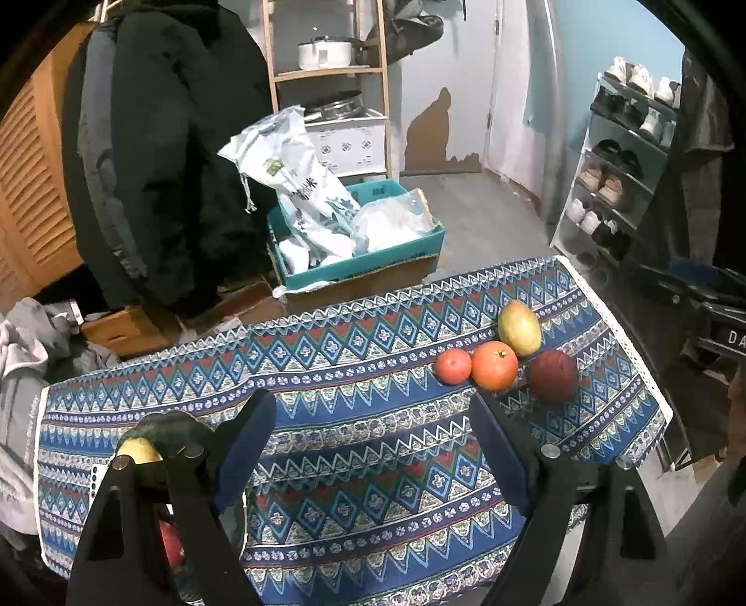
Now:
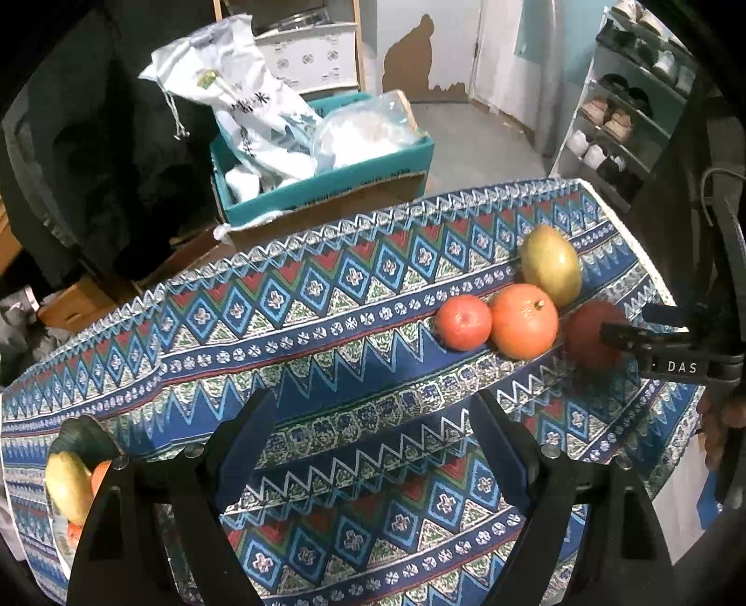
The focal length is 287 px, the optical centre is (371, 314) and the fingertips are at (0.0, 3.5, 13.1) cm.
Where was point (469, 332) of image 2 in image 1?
[455, 371]
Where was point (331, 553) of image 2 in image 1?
[360, 509]
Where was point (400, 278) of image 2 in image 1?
[414, 337]
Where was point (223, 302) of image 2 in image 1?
[295, 345]
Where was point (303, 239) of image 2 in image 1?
[351, 307]
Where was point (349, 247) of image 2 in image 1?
[381, 315]
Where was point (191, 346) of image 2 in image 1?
[272, 371]
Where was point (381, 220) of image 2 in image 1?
[403, 297]
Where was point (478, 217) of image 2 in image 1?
[470, 295]
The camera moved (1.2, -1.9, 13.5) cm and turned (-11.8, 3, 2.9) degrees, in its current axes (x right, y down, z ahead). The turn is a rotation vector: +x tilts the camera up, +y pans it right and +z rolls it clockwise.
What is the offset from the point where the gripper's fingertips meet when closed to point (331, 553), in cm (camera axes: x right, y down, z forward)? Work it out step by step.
Match in image 1: (360, 509)
Lens distortion: too large to triangulate
Depth by eye ≈ 14.7 cm
Right of the camera ≈ -2.8 cm
Down from the camera ≈ 16.7 cm
Offset = (right, down, depth) - fingertips = (-2.8, 16.7, 14.7) - (0.0, 3.5, 13.1) = (-2.8, 13.2, 1.6) cm
Between the fingers? no
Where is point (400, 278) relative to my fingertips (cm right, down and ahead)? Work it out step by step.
Match in image 1: (414, 337)
Lens distortion: small
With the camera's turn undone = (414, 337) rotated by (11.8, -3, -2.9) degrees = (398, 276)
Parallax in x = 398 - 400 = -2 px, too small to triangulate
Depth by eye ≈ 26.1 cm
Right of the camera = (x - centre x) * depth / focal length = (400 - 371) * 26.1 / 287 = 2.6 cm
Down from the camera = (y - centre y) * depth / focal length = (278 - 314) * 26.1 / 287 = -3.3 cm
Offset = (right, down, depth) - fingertips = (2.6, -3.3, 26.1) - (0.0, 3.5, 13.1) = (2.6, -6.8, 13.0) cm
Between the fingers? no
